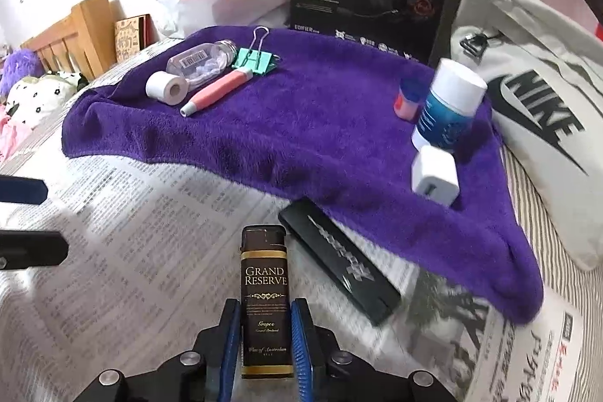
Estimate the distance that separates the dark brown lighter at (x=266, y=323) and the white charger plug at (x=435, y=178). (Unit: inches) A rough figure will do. 5
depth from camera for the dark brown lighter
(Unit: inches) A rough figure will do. 4
